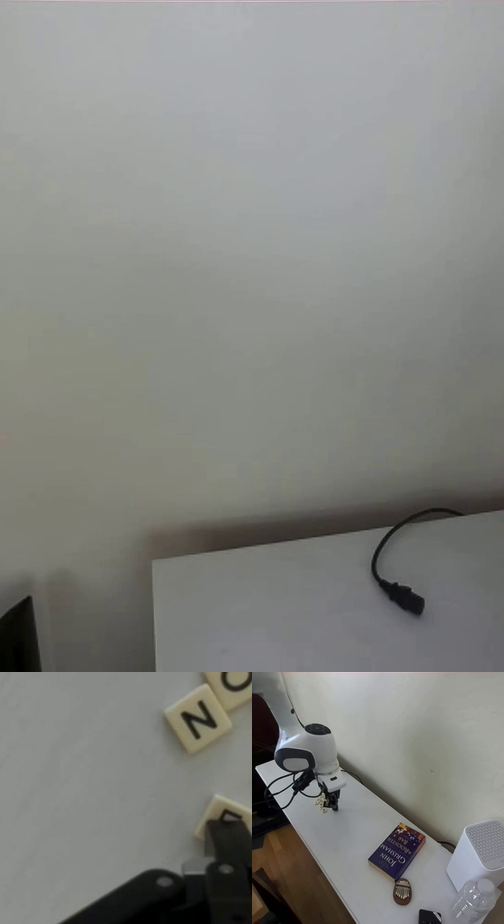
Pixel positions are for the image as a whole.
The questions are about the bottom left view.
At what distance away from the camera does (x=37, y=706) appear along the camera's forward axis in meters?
0.162

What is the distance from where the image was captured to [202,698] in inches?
6.18

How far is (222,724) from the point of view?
0.159 metres

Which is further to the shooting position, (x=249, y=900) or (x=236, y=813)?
(x=236, y=813)

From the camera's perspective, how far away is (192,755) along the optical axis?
16.7 centimetres

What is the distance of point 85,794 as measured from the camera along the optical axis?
0.561ft

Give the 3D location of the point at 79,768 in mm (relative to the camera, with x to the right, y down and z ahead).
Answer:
(-17, -11, 168)

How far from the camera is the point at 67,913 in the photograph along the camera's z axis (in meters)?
0.185

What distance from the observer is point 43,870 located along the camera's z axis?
0.180m

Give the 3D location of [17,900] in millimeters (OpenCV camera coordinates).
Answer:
(-44, 42, 184)

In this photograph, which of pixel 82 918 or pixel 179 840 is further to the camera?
pixel 179 840

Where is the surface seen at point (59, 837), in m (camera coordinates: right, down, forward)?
(-0.026, 0.016, 0.176)

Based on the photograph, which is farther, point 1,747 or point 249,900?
point 1,747

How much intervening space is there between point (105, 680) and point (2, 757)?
0.048 m

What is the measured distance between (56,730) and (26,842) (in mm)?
46

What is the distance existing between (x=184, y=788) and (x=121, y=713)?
1.47 inches

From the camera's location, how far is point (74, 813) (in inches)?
6.82

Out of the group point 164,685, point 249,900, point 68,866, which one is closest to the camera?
point 249,900

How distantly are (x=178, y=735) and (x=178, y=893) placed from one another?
0.066m

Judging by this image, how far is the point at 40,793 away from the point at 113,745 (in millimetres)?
34

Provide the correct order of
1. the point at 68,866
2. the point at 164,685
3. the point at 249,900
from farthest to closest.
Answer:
1. the point at 68,866
2. the point at 164,685
3. the point at 249,900

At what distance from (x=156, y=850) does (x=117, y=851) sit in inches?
0.62

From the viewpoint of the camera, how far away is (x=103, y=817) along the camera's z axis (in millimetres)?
173
